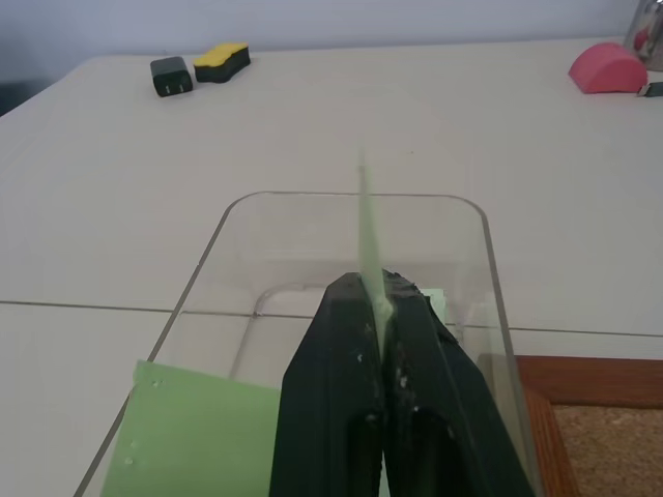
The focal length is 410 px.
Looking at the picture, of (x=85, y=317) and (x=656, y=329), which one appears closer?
(x=656, y=329)

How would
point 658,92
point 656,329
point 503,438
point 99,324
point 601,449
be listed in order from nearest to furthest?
point 503,438 → point 601,449 → point 656,329 → point 99,324 → point 658,92

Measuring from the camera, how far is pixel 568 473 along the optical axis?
5.10 inches

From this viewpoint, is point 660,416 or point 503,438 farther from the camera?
point 660,416

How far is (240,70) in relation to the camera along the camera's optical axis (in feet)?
1.613

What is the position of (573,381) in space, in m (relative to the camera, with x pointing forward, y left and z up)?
(0.151, -0.090, -0.048)

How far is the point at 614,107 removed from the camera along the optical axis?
1.140 feet

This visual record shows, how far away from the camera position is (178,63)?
450 mm

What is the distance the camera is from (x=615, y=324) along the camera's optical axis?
0.184 metres

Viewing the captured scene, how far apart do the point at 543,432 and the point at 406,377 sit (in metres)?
0.111

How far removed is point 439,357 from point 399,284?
2.1 centimetres

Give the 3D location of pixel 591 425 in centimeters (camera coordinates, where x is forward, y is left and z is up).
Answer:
(14.0, -9.0, -6.0)

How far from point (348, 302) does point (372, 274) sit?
1.1cm

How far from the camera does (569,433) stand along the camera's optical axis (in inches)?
5.47

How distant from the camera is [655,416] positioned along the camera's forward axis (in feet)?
0.461

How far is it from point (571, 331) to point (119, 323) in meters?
0.225

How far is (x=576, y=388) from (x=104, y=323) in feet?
0.737

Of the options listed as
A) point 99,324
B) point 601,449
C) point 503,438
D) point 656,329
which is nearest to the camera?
point 503,438

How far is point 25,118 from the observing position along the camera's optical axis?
0.445m

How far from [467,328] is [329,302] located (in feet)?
0.438

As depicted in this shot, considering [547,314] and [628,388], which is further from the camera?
[547,314]

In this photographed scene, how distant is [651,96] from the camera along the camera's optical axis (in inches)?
14.03

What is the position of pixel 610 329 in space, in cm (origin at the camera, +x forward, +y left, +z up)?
(18.2, -12.6, -3.5)
